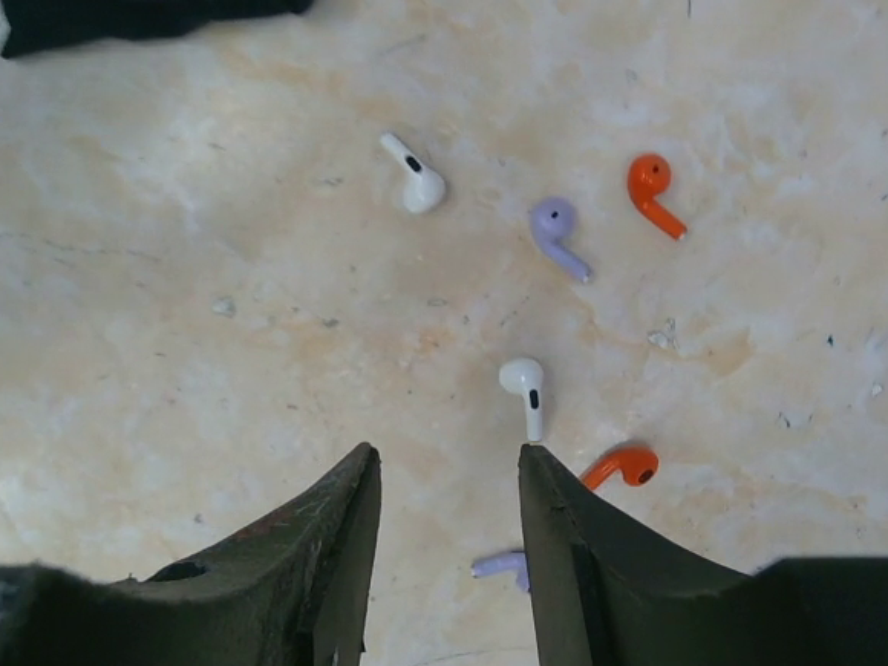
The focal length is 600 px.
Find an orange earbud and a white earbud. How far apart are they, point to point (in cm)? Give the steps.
Orange earbud: at (649, 175), depth ≈ 21.0 cm
White earbud: at (521, 375), depth ≈ 22.5 cm
Offset in the image plane ≈ 8.3 cm
Depth offset = 22.5 - 21.0 = 1.5 cm
Total distance = sqrt(offset in the image plane^2 + depth offset^2) = sqrt(8.3^2 + 1.5^2) = 8.4 cm
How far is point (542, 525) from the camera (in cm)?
10.6
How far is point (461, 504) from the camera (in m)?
0.241
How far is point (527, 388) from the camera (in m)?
0.223
